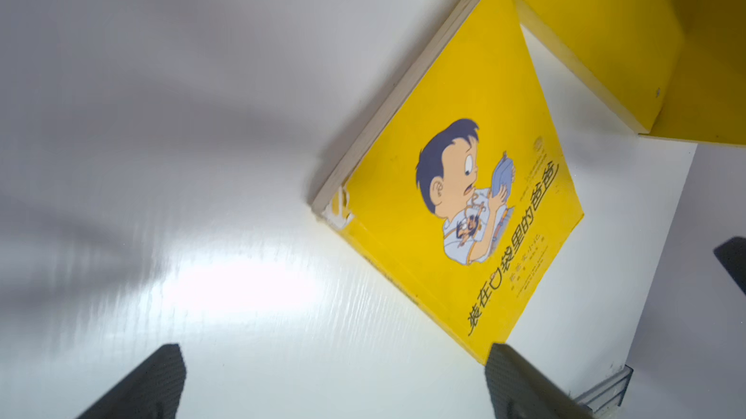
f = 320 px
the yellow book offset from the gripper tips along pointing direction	0.086 meters
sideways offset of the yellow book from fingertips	Right by 0.061 meters
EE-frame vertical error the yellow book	Up by 0.005 meters
